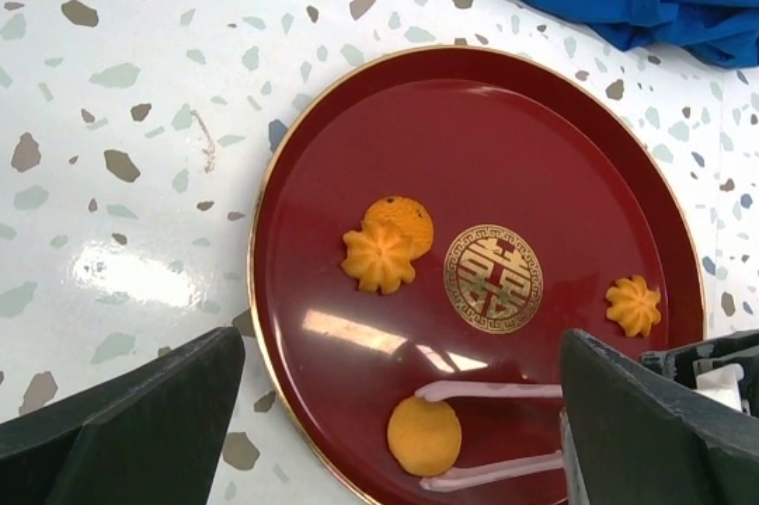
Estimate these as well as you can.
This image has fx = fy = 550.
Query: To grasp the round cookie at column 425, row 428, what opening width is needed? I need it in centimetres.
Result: Around 4.1 cm.
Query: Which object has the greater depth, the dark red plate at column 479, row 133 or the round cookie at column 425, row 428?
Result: The dark red plate.
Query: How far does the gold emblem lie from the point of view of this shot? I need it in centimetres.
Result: Around 34.7 cm.
